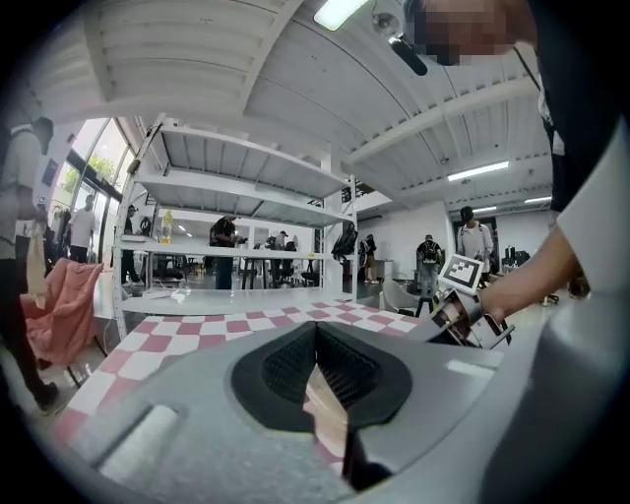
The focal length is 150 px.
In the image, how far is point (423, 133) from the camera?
170.8 cm

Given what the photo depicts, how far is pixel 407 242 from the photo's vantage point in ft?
14.117

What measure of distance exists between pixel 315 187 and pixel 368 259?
366.4cm

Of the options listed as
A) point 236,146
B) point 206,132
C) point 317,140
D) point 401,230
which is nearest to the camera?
point 206,132

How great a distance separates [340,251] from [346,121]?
1.978 meters

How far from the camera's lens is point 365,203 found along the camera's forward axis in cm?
467.0

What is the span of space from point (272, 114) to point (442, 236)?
4999 millimetres

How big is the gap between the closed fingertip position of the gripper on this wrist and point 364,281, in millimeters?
5494

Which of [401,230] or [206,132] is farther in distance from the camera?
[401,230]

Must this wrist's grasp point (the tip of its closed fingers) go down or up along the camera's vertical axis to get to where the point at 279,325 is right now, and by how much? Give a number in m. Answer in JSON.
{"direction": "down", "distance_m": 0.181}

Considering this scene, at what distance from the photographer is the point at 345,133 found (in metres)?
2.043

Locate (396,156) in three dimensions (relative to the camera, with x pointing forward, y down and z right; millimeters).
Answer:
(2402, -1833, 1593)

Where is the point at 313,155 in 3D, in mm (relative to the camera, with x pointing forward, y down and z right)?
(2299, -1630, -17)

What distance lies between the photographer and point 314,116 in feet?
5.675

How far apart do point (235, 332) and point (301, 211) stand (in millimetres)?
1241

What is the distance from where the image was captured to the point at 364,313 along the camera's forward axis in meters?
0.533

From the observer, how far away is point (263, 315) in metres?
0.496

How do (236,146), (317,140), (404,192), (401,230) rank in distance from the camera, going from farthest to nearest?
(401,230), (404,192), (317,140), (236,146)

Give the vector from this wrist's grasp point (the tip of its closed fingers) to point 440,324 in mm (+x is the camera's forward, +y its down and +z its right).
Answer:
(65, 63, 188)

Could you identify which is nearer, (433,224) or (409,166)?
(409,166)

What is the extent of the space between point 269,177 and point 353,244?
4.031 ft

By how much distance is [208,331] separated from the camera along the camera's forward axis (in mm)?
323

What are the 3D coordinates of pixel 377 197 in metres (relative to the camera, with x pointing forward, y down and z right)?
(4.354, -1.663, 1.994)

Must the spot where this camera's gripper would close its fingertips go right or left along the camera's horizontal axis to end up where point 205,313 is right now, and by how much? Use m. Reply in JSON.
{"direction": "left", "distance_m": 0.691}

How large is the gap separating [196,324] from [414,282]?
16.413ft

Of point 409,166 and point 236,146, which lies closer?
point 236,146

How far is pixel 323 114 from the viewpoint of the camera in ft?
5.557
